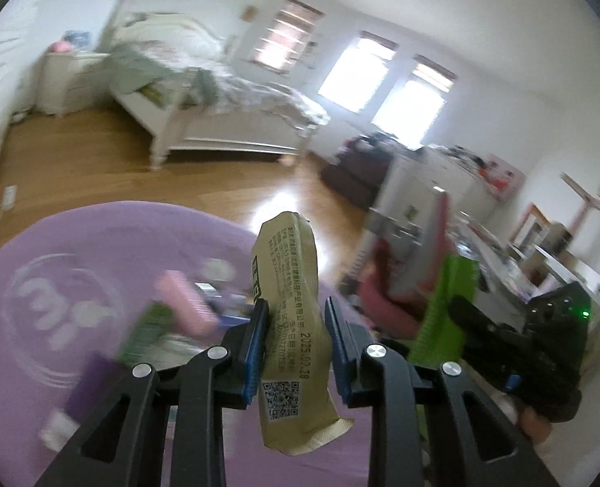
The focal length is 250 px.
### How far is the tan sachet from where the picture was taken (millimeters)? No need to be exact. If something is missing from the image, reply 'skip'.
98 mm.

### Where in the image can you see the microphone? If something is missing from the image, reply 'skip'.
skip

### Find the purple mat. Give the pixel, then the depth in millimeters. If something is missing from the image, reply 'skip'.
x=99, y=236, 240 mm

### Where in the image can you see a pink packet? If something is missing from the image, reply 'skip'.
x=188, y=302

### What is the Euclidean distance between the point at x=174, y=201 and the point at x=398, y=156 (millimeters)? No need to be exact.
1176 mm.

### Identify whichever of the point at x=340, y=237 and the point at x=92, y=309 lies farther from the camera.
The point at x=340, y=237.

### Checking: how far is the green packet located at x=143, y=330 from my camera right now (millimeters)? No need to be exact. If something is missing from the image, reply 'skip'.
193 mm.

